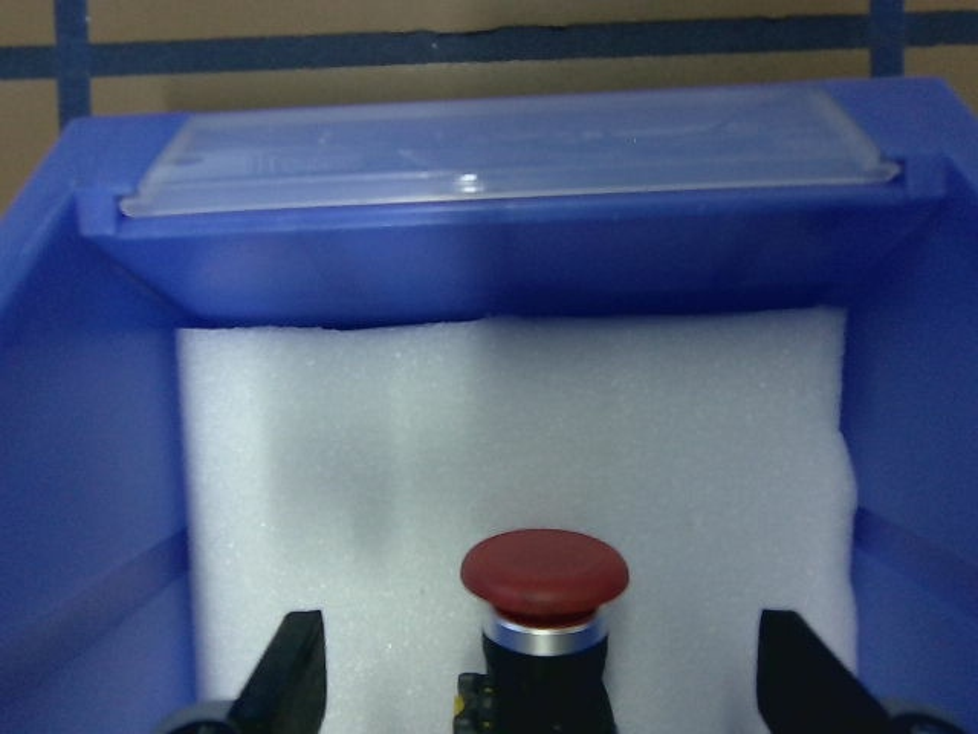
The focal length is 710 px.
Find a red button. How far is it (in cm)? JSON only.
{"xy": [541, 577], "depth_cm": 15.3}
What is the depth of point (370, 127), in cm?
15.7
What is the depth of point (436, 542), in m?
0.184
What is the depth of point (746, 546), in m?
0.182
